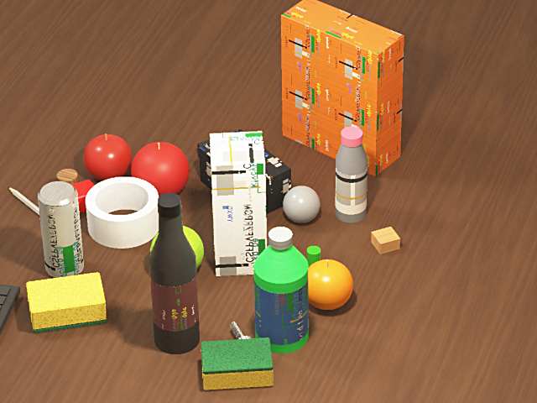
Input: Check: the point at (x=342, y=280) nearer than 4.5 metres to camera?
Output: yes
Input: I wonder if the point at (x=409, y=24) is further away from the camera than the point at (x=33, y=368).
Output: yes
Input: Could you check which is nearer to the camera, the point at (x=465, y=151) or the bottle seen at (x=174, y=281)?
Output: the bottle seen at (x=174, y=281)
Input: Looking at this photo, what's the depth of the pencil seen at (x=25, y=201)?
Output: approx. 2.87 metres
